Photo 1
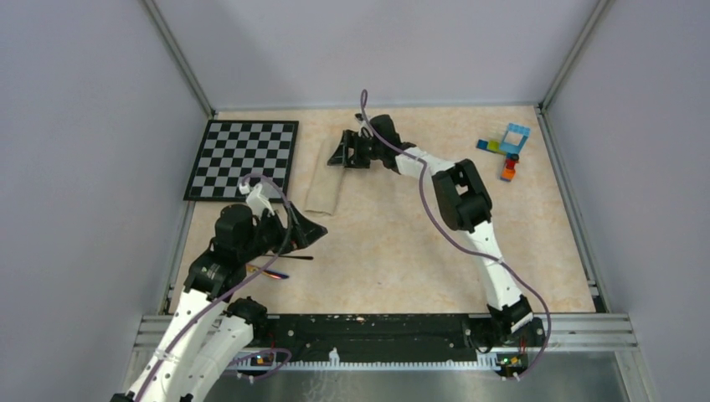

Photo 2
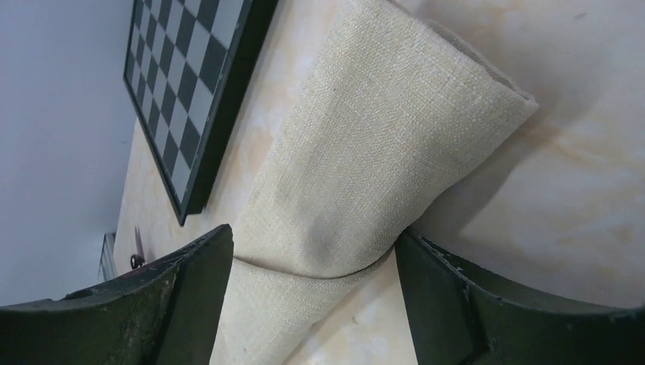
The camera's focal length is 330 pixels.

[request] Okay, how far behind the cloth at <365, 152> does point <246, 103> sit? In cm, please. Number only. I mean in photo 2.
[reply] 11.9
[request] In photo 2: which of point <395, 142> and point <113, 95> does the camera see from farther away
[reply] point <113, 95>
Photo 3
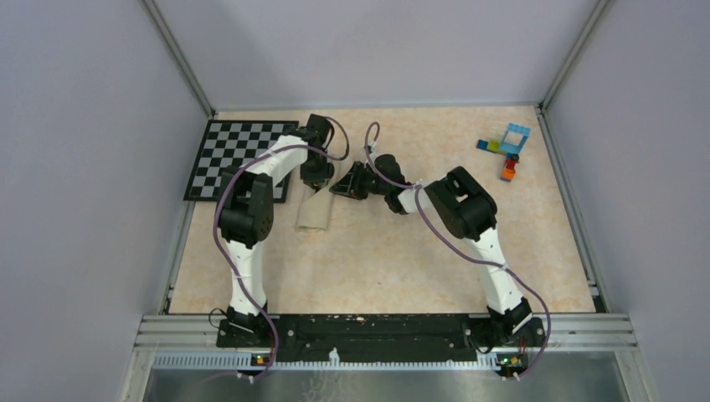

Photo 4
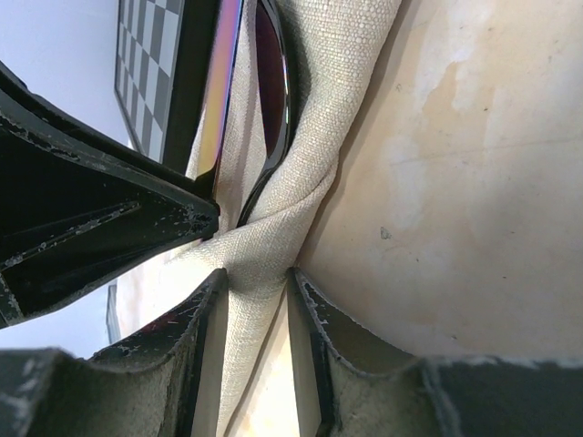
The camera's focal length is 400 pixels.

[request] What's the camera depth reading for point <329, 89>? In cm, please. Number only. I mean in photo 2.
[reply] 13.9
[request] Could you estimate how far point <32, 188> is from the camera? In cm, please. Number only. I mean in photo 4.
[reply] 11.4
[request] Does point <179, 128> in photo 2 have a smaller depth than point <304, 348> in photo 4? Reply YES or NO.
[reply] NO
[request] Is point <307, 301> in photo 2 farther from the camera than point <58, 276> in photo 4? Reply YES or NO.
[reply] YES
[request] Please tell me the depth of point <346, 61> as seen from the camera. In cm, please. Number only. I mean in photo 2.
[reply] 13.2
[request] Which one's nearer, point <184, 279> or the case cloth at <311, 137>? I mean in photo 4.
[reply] case cloth at <311, 137>
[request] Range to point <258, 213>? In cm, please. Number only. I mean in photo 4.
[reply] 14.1
